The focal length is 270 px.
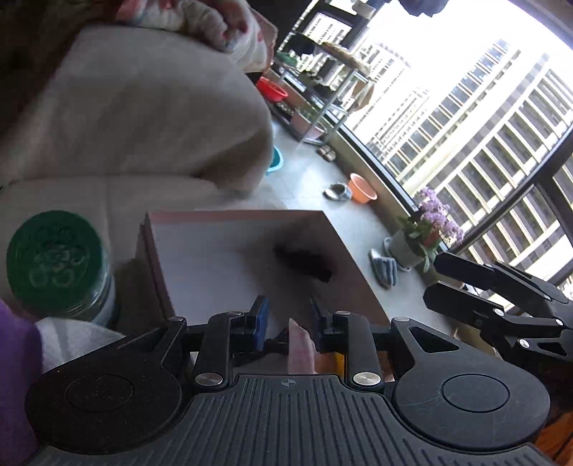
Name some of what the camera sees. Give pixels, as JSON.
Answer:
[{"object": "green-lidded jar", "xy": [53, 258]}]

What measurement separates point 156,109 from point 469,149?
2.137 metres

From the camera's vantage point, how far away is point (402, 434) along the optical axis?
4.2 cm

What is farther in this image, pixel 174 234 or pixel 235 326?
pixel 174 234

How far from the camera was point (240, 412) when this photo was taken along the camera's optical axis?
5.1 cm

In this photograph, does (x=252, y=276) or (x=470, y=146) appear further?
(x=470, y=146)

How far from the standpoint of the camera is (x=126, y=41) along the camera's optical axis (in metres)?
0.193

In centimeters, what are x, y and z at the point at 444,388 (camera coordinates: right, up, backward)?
(4.0, -3.9, -5.2)

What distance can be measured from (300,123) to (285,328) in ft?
6.768

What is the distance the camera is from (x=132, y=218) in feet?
0.771

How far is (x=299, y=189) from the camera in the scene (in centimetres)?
160.1

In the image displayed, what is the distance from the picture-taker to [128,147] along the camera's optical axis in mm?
222

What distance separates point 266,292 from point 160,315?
129mm

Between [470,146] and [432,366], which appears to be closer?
[432,366]

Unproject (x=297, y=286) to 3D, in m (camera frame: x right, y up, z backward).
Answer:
(0.012, -0.056, -0.304)

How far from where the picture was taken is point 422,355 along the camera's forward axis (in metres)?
0.065

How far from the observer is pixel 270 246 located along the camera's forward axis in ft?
1.028

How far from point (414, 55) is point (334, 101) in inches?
33.82
